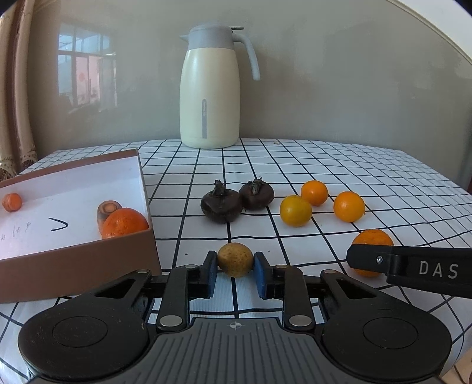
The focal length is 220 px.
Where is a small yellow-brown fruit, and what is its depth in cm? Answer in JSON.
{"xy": [235, 259], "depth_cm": 13.8}
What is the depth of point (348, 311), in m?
0.06
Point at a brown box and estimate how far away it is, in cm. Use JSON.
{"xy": [88, 260], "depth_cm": 11.9}
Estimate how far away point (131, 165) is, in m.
0.29
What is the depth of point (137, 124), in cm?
50.8
